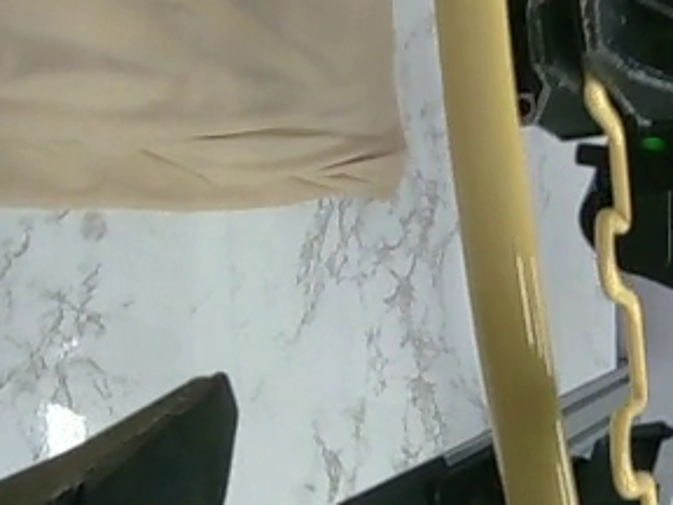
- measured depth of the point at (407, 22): 59.0 cm
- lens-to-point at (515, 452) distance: 14.7 cm
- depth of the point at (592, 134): 26.8 cm
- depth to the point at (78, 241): 40.1 cm
